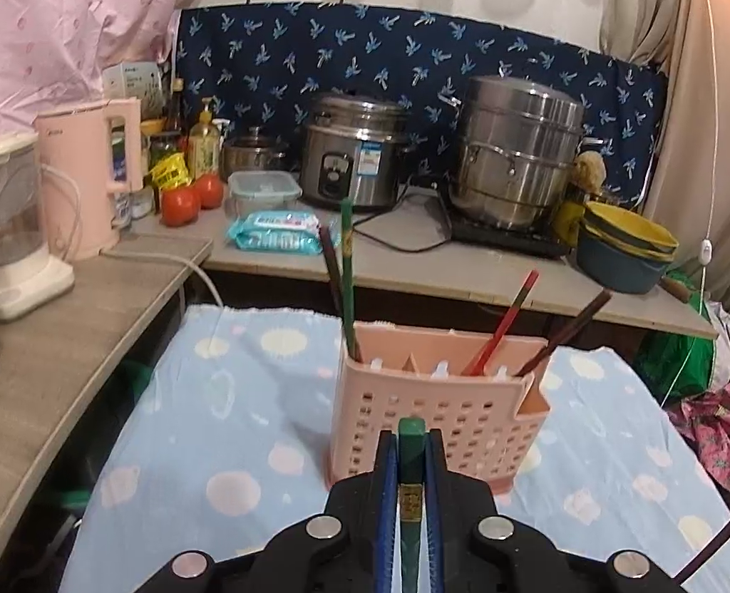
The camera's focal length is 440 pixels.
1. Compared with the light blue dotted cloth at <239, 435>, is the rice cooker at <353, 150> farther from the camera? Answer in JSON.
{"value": true}
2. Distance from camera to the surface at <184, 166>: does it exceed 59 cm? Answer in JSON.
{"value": true}
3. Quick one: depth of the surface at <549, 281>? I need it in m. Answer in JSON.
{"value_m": 0.828}
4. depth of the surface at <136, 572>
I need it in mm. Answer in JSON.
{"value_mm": 259}
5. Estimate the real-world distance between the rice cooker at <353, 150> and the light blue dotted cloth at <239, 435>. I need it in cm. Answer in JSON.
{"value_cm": 69.3}
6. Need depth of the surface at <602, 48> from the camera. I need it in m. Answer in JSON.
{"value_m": 1.090}
